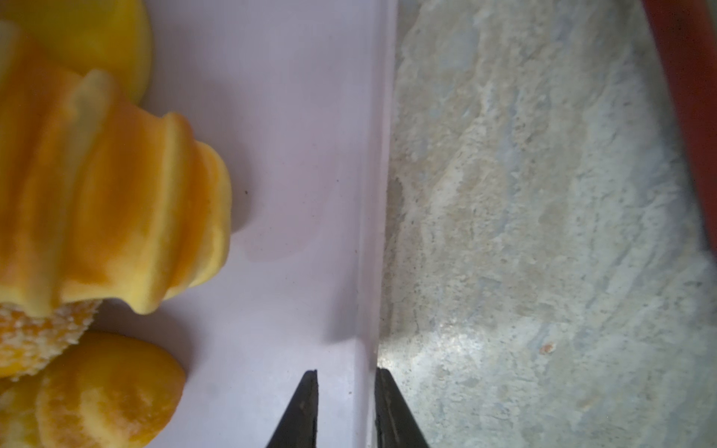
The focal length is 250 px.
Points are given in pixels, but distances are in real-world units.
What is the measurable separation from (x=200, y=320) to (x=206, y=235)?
0.174 feet

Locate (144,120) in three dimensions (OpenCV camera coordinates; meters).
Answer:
(-0.061, -0.035, 0.076)

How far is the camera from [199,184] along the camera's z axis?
8.0 centimetres

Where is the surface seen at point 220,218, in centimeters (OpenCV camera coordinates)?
(-4.2, -0.7, 8.5)

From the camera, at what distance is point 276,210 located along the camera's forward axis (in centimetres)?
10.3

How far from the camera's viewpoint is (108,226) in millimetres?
63

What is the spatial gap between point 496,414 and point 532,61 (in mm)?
133

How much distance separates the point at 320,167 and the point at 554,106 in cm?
8.7

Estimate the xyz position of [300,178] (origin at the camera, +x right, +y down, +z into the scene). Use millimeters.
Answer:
(-18, -24, 101)

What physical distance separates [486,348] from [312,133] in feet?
0.36

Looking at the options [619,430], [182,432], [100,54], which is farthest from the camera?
[182,432]

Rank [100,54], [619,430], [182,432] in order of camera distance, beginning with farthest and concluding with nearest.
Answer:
1. [182,432]
2. [619,430]
3. [100,54]

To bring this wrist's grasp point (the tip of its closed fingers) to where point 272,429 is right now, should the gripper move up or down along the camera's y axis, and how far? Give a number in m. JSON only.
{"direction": "down", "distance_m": 0.035}

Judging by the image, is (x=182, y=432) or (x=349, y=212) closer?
(x=349, y=212)

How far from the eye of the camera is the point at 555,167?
0.09 meters

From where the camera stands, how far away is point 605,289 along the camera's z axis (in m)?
0.10

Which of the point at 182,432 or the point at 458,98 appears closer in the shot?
the point at 458,98

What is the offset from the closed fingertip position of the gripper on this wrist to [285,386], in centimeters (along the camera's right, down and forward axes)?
(-2.7, 1.2, 2.4)

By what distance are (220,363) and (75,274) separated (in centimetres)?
7.4

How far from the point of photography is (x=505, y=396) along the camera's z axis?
0.11 m

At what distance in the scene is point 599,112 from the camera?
0.09m

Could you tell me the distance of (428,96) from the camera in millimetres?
93

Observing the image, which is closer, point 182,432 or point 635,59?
point 635,59

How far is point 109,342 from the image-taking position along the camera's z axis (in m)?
0.11

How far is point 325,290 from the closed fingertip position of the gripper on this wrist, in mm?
35

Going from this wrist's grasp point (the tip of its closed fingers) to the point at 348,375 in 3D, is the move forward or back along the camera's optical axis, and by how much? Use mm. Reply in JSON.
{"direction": "forward", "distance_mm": 20}

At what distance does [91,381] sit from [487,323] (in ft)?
0.53
